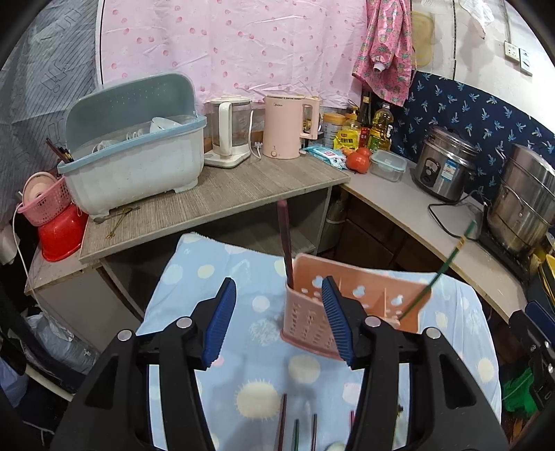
dist the point at (200, 311) to the dark red chopstick at (285, 243): 110 millimeters
the green chopstick at (441, 270) distance to camera: 200 millimeters
the pink slotted utensil holder at (305, 322) camera depth: 249 millimeters
the dark red chopstick at (285, 243) z-depth: 186 millimeters
